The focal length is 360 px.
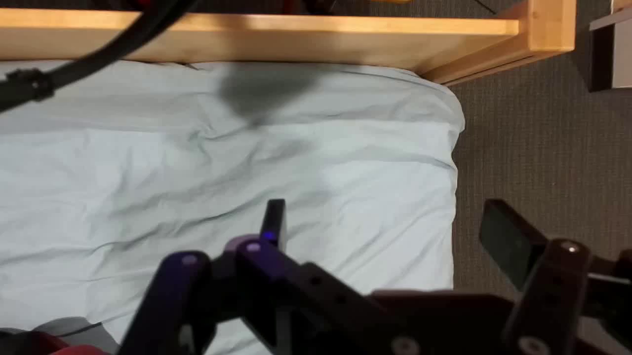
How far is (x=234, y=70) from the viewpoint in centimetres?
55.6

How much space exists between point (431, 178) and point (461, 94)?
1.000m

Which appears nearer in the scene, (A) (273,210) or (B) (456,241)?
(A) (273,210)

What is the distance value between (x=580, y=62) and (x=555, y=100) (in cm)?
19.3

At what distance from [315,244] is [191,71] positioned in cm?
33.5

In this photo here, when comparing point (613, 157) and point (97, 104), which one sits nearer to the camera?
point (97, 104)

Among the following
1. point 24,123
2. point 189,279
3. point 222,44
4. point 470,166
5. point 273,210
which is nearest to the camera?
point 189,279

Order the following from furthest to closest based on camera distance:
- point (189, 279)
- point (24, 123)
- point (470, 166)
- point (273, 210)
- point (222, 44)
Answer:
point (470, 166) > point (24, 123) > point (222, 44) > point (273, 210) > point (189, 279)

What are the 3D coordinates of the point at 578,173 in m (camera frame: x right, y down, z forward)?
(1.160, -0.024, 1.613)

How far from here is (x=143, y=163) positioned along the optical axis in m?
0.549

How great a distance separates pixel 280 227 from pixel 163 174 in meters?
0.478

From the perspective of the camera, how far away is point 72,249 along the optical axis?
1.774ft

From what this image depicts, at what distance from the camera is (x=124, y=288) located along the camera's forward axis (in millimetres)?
558

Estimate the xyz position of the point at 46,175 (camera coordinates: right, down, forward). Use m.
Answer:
(-0.395, -0.004, 0.527)

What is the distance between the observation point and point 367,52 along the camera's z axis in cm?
50.8

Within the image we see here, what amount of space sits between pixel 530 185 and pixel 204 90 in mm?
1517

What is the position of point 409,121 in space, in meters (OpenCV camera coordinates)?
(0.154, -0.097, 0.613)

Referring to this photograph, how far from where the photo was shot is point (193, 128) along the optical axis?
554 millimetres

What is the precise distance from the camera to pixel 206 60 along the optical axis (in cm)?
54.6

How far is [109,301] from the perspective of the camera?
0.556 metres

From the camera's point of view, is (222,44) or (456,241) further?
(456,241)

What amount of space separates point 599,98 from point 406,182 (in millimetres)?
1487

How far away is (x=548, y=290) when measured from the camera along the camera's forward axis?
8.9 centimetres
